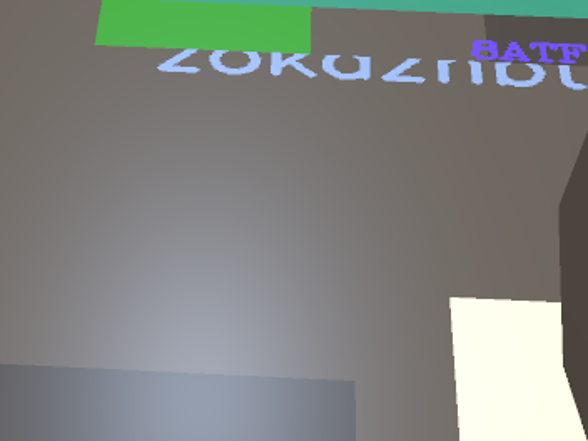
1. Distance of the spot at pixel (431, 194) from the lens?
44.7 cm
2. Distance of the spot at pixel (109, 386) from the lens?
39.2 cm
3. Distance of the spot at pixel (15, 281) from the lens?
41.6 cm
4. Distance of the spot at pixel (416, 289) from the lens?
42.1 cm
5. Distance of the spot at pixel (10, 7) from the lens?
50.1 cm
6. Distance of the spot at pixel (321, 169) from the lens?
45.3 cm
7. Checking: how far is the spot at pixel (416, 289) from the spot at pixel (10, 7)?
14.0 cm
